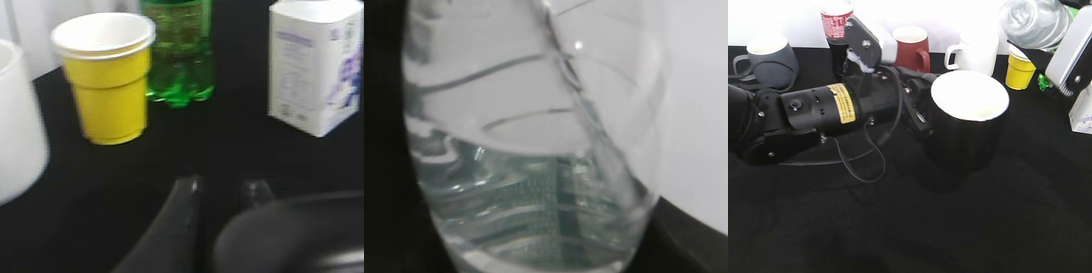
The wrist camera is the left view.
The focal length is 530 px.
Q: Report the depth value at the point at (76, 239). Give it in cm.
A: Roughly 32.7 cm.
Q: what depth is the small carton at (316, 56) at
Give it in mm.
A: Roughly 375 mm.
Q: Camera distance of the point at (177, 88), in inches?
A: Roughly 17.7 in.
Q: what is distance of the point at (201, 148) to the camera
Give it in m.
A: Roughly 0.399 m.
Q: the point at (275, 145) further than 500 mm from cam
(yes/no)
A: No.
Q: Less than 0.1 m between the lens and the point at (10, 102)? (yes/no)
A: No.
